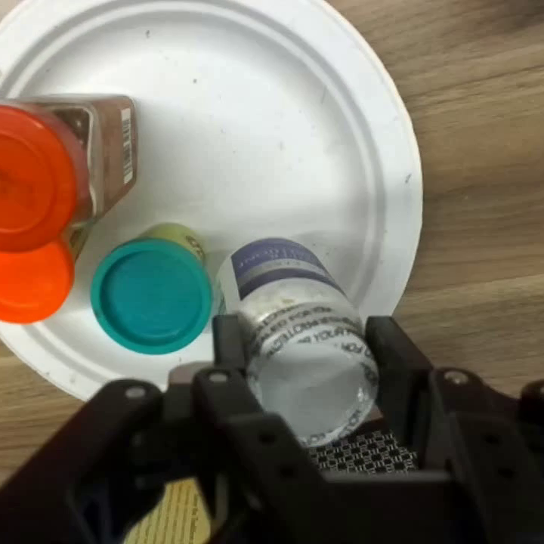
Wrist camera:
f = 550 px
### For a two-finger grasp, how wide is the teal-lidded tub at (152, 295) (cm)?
about 4.9 centimetres

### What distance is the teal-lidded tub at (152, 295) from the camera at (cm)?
about 22.9 centimetres

